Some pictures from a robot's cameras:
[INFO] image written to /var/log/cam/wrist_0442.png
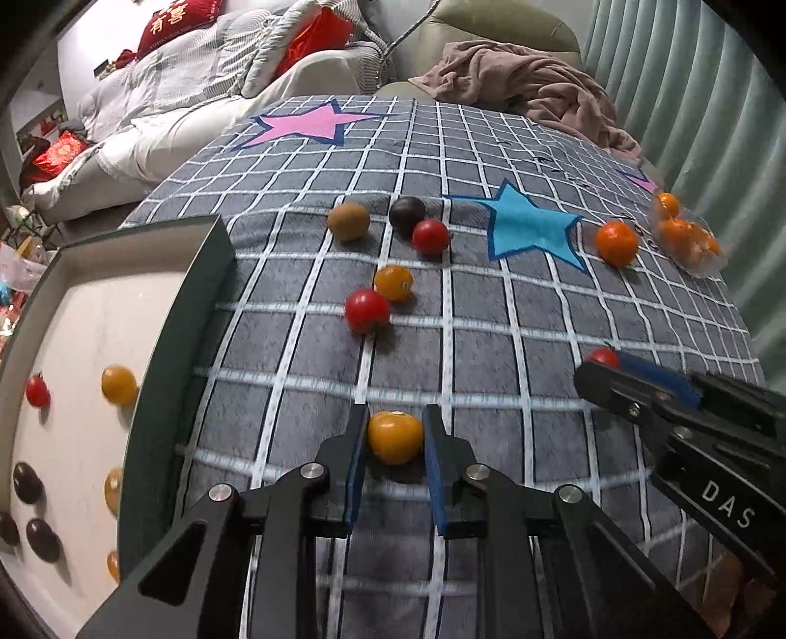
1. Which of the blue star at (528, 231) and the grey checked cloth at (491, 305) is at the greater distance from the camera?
The blue star
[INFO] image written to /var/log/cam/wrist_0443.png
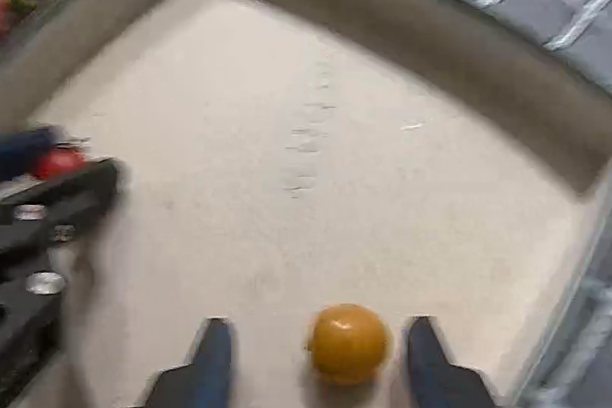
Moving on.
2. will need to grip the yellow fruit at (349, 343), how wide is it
2.2cm
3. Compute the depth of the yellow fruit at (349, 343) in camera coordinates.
11.5cm
